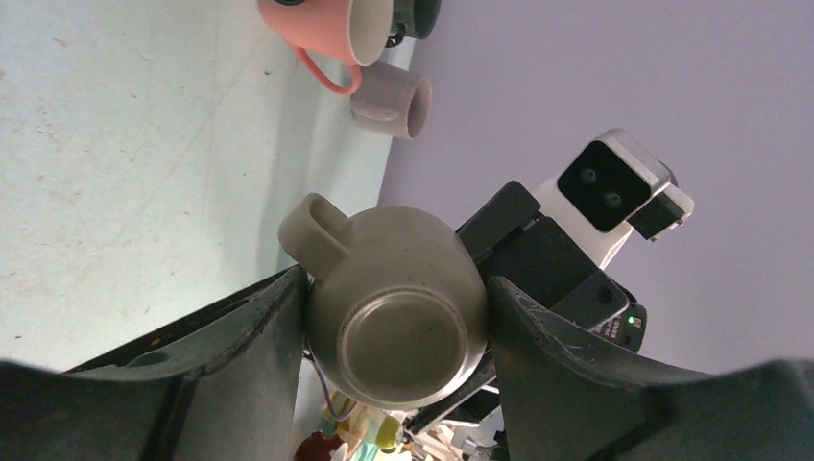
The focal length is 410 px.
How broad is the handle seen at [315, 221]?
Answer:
0.022 metres
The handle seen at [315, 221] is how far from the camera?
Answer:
0.133 metres
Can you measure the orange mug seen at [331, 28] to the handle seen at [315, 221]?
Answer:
0.270 metres
